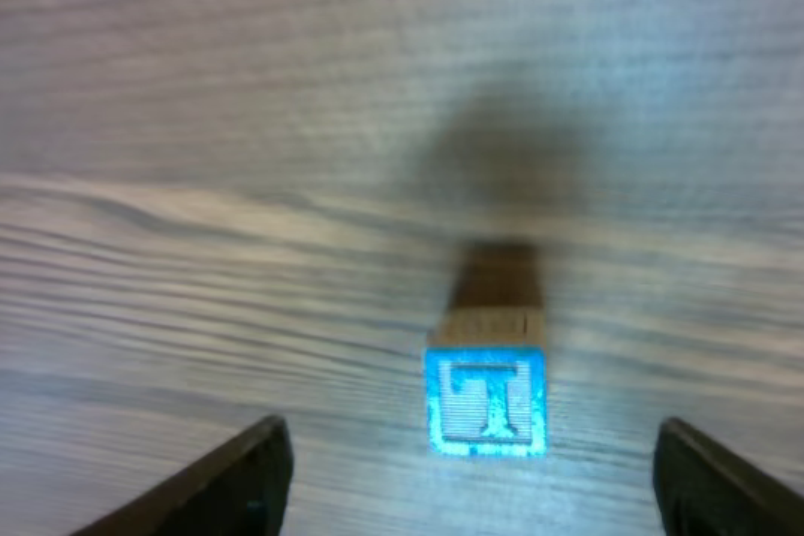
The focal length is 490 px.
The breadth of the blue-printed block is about 2.8cm.
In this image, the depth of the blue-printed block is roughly 11.5cm.
